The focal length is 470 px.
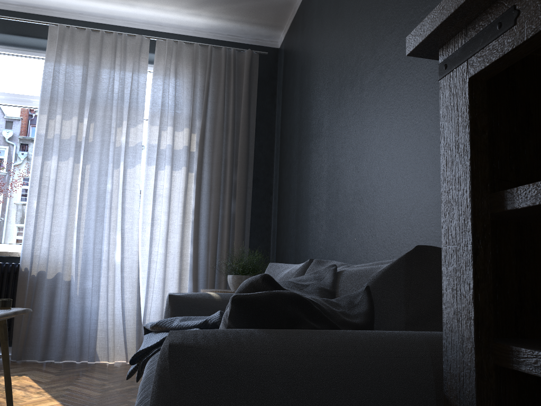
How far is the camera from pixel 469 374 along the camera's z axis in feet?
2.36

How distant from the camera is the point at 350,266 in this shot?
173 centimetres

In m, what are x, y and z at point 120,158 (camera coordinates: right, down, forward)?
(-1.26, -0.44, 3.93)

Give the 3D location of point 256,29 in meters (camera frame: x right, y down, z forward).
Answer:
(-0.13, -1.69, 4.37)

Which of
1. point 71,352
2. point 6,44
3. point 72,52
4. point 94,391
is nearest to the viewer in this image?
point 94,391

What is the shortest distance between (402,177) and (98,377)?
2445 millimetres

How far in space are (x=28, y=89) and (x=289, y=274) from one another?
3401 millimetres

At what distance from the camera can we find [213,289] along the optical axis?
3304 millimetres

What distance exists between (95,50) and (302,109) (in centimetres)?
194

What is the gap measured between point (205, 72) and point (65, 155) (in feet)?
4.62

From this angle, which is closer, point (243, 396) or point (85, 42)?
point (243, 396)

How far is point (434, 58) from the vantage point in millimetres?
909

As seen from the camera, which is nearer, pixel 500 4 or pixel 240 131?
pixel 500 4

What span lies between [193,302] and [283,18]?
2.71 m

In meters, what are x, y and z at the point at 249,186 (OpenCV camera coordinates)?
(-0.19, -0.22, 4.18)

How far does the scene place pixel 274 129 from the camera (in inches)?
176

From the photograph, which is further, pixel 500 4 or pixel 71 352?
pixel 71 352

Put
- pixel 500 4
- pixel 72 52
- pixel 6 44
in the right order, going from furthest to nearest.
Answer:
1. pixel 6 44
2. pixel 72 52
3. pixel 500 4

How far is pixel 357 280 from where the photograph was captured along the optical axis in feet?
4.44

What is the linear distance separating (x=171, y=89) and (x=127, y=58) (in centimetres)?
46

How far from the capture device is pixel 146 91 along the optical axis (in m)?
4.12

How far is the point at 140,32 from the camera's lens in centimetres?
434

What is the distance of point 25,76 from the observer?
428 cm
